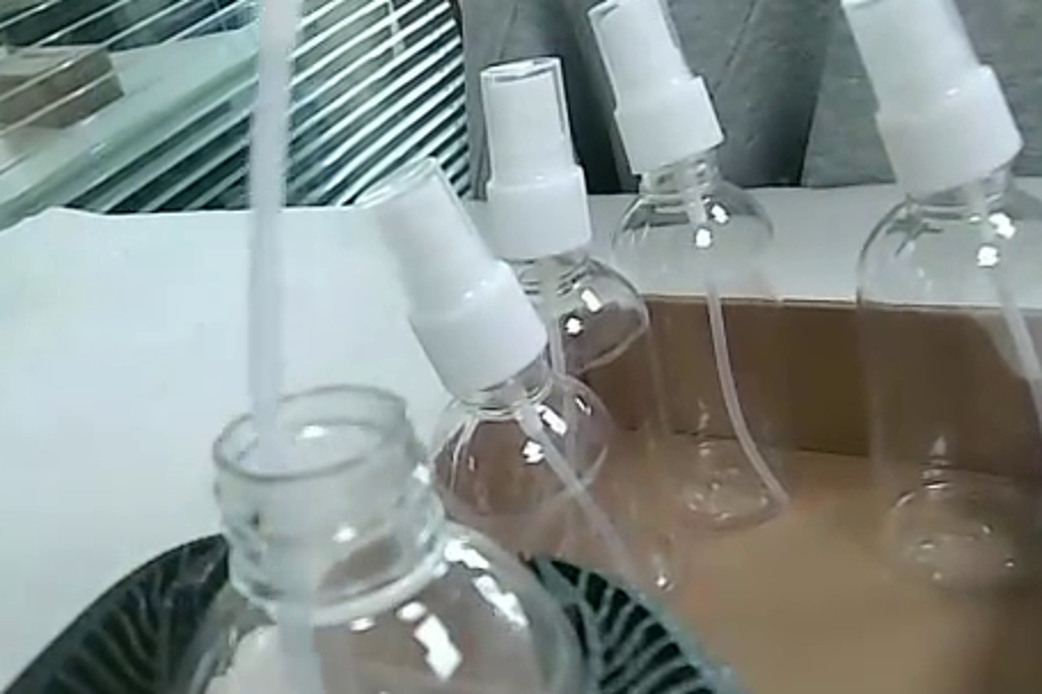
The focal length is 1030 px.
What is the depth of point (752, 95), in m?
0.45
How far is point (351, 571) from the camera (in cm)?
9.8
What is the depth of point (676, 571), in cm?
28.8
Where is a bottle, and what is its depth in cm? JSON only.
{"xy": [965, 292], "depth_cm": 21.2}
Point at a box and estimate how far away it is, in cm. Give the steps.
Pixel: (49, 85)
Edge pixels: (48, 46), (48, 127)
Span in the image = 127 - 46 = 81 px
Real span ≈ 7.2 cm
Distance from the camera = focal length · real span / span in the image = 1030 · 7.2 / 81 = 91.6 cm
